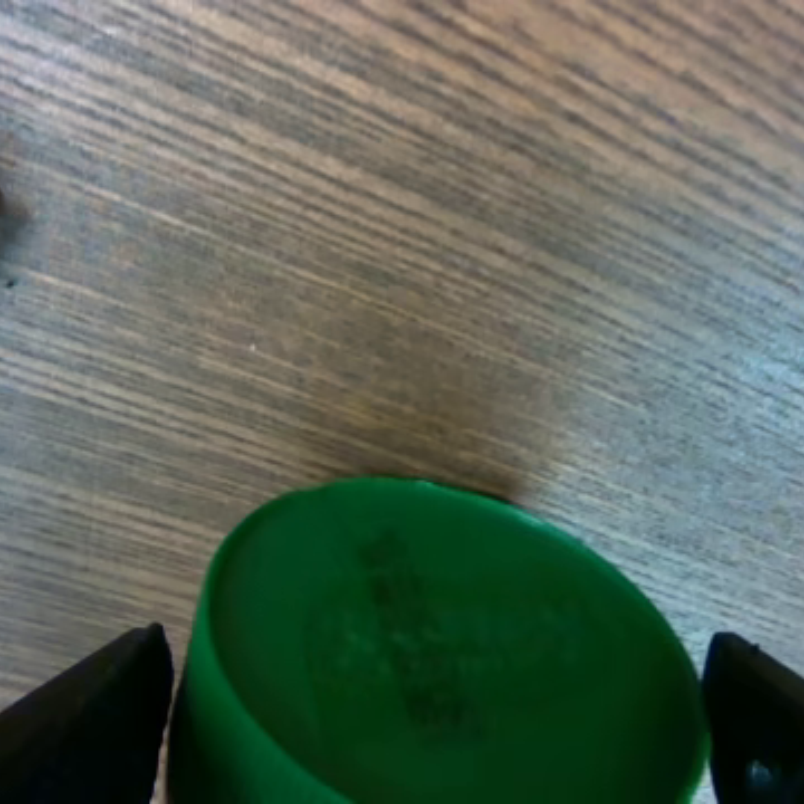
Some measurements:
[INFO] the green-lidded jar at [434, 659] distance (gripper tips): 0.3 inches
